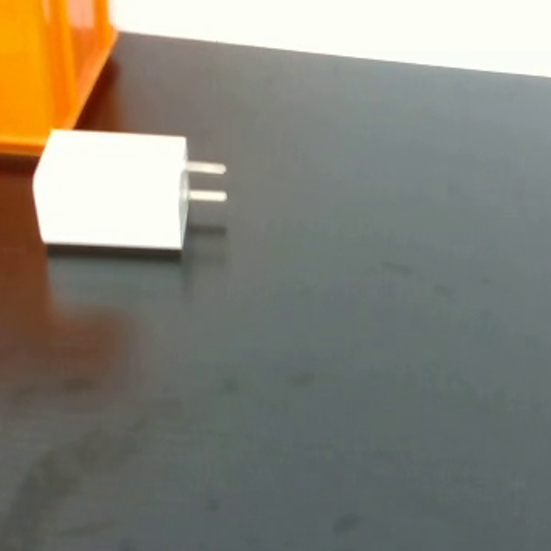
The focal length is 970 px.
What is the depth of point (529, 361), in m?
0.36
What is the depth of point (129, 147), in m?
0.39
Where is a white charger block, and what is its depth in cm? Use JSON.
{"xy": [111, 189], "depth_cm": 36.4}
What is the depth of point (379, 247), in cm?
40.5
